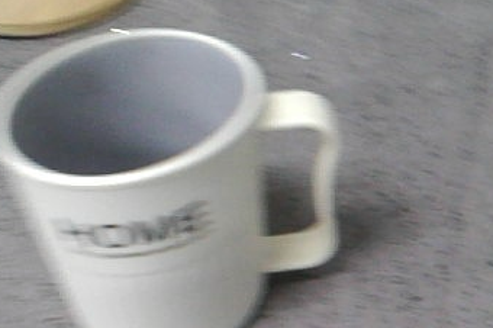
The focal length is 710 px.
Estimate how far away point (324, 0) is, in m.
0.448
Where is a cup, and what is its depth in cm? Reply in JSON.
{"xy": [123, 137], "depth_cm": 27.1}
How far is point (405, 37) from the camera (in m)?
0.414
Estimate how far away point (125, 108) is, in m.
0.265
